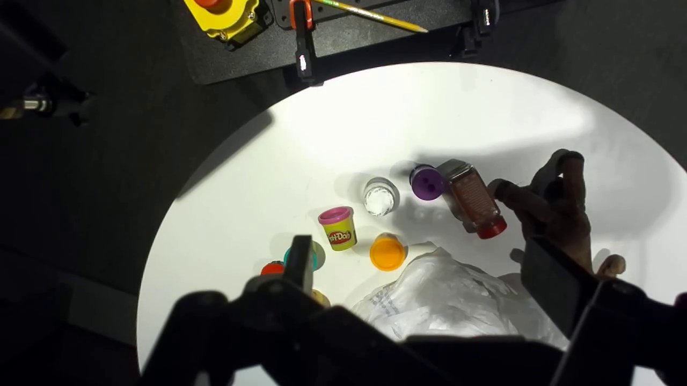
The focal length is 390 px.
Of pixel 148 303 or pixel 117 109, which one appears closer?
pixel 148 303

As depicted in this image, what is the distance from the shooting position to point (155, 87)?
1.484 metres

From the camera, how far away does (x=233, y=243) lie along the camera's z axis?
65.5 cm

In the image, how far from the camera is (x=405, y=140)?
0.593m

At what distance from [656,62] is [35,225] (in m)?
2.374

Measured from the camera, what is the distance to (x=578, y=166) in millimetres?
498

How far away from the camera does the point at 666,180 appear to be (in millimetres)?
561

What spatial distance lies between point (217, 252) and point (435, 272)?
14.04 inches

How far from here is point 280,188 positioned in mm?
628

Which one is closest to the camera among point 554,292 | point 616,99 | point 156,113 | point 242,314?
point 242,314

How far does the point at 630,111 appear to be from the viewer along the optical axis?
1251 mm

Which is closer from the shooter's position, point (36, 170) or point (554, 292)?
point (554, 292)

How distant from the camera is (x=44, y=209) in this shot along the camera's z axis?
1.642 meters

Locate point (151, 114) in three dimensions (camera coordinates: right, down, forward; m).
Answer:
(-0.742, -0.309, 1.507)

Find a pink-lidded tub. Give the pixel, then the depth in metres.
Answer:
(341, 230), 0.586 metres

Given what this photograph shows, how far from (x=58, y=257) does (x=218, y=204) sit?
4.827 ft

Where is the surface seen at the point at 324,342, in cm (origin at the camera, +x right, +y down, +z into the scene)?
(-0.5, 3.2, 8.6)

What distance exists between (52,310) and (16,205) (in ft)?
1.596
